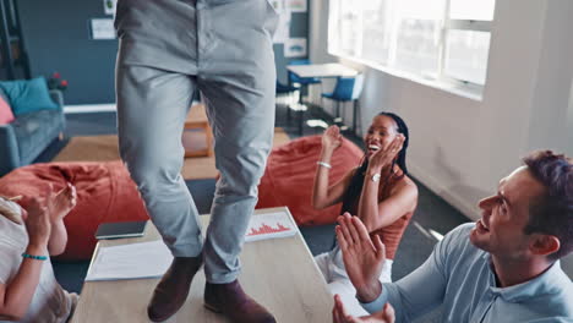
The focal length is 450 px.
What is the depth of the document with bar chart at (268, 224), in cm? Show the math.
Endpoints: (245, 236), (297, 230)
Actual size ≈ 23.5 cm
Apparent size = √((297 − 245)² + (236 − 230)²) = 52 px
Depth = focal length × actual size ÷ apparent size = 450 × 23.5 ÷ 52 = 203.4 cm
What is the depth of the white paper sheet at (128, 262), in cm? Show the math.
Endpoints: (89, 264), (173, 258)
Actual size ≈ 32.0 cm
Apparent size = √((173 − 89)² + (264 − 258)²) = 84 px
Depth = focal length × actual size ÷ apparent size = 450 × 32.0 ÷ 84 = 171.4 cm
